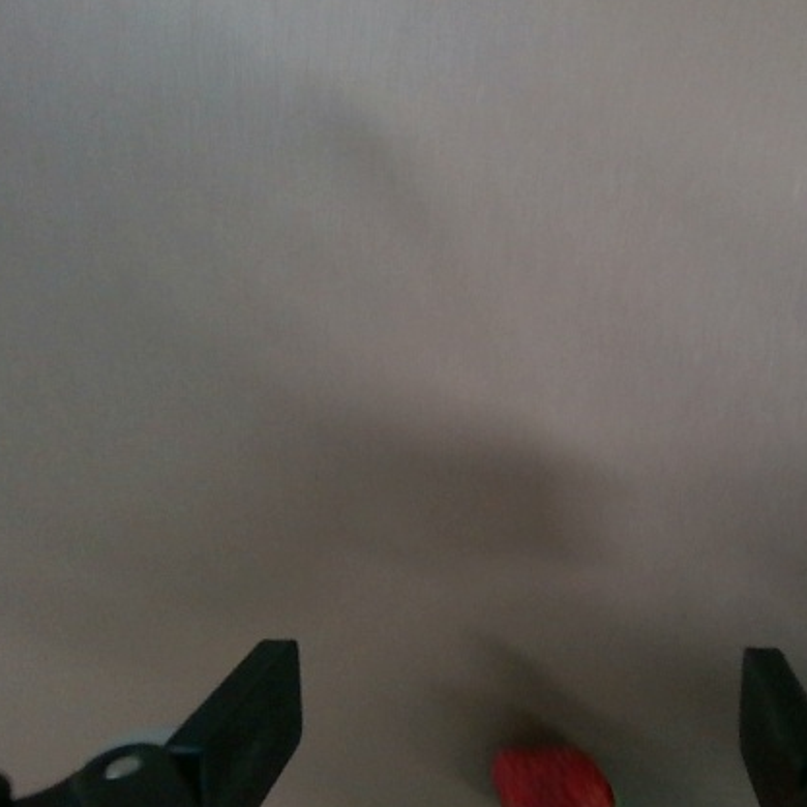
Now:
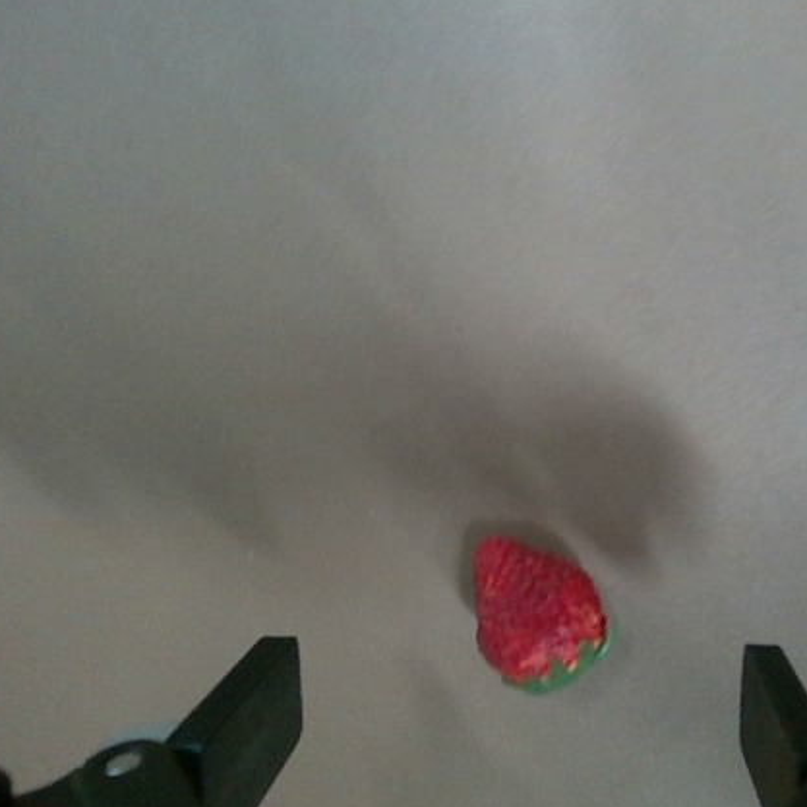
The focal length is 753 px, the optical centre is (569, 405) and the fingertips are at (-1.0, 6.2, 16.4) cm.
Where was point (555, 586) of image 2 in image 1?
[559, 780]
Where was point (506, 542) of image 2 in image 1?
[510, 752]
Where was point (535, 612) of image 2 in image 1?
out of view
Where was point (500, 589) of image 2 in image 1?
[518, 799]
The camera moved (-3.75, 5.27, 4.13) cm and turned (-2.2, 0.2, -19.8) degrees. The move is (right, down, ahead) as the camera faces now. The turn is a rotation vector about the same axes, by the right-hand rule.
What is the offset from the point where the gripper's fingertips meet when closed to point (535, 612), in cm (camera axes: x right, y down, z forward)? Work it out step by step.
Same point in image 1: out of view, so can't triangulate
Depth ≈ 17.3 cm
Right of the camera = (x − centre x) × depth ÷ focal length = (535 − 569) × 17.3 ÷ 753 = -0.8 cm
Down from the camera = (y − centre y) × depth ÷ focal length = (612 − 405) × 17.3 ÷ 753 = 4.8 cm
From the fingertips = (right, down, depth) − fingertips = (-0.8, 4.8, 17.3) − (-1.0, 6.2, 16.4) = (0.2, -1.4, 0.9) cm
Between the fingers? maybe
